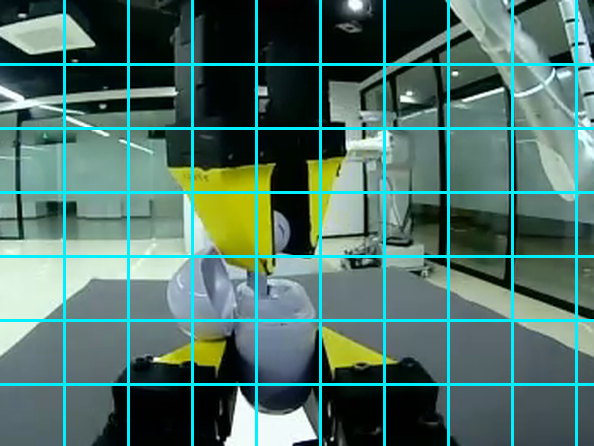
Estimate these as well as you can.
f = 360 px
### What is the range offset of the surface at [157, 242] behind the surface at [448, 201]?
I'd say 1.06 m.

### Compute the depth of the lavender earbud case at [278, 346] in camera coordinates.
Its depth is about 0.11 m.

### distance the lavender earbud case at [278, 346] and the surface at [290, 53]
0.10 m

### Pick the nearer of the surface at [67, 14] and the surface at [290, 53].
It looks like the surface at [290, 53] is nearer.

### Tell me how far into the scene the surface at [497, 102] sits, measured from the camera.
That's 2.72 m.

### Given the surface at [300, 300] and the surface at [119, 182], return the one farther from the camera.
Probably the surface at [119, 182].

